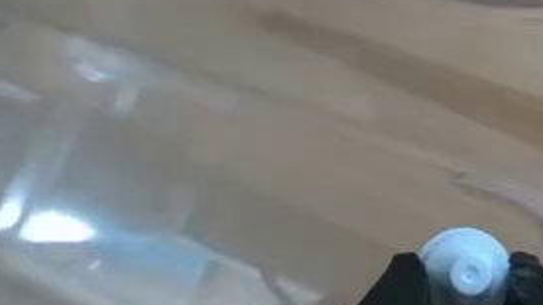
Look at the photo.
the depth at the spot at (235, 237)?
~7.3 inches.
Give the 3D distance separating the spot at (540, 152) and the spot at (99, 117).
~5.1 inches.
Is the spot at (209, 56) farther from the camera than the spot at (540, 152), or is it the other way around?
The spot at (209, 56).
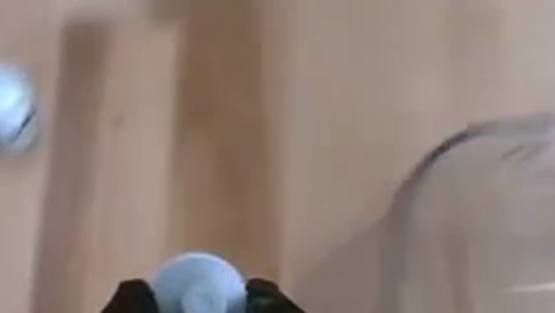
the depth at the spot at (549, 88)?
~12.1 inches.
Give the 3D distance separating the spot at (549, 88) and the spot at (382, 264).
~4.1 inches.
Is the spot at (11, 39) farther from the camera than the spot at (176, 296), or is it the other way around?
The spot at (11, 39).
